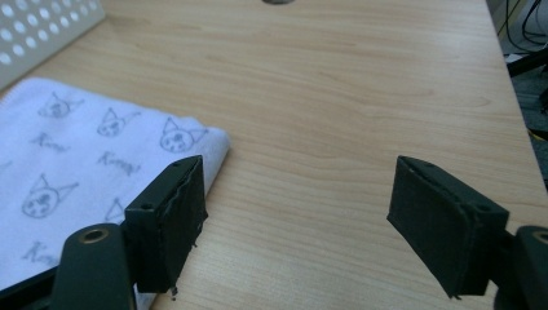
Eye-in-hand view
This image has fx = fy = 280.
How far back from the lens is the spot at (138, 96) (cm)?
=> approximately 25.0 centimeters
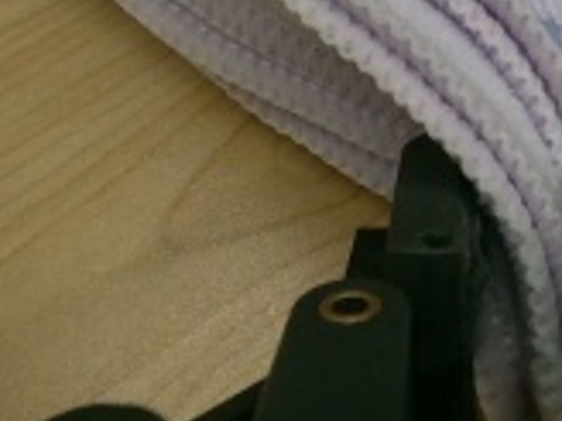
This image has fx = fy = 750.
How far back from the lens is the spot at (221, 309) (cm)?
=> approximately 11.3 centimeters
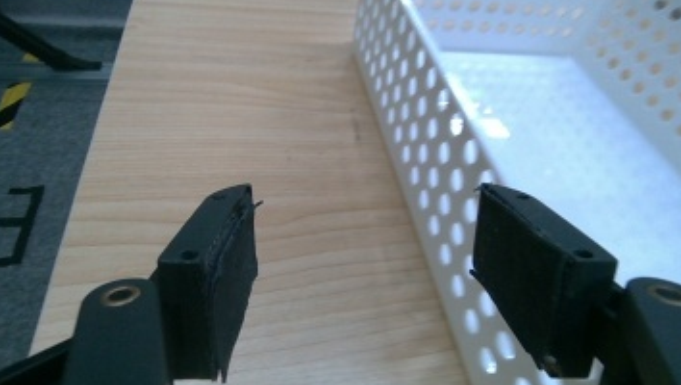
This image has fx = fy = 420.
How far back from the lens is the spot at (556, 101) (cm)?
=> approximately 31.3 centimeters
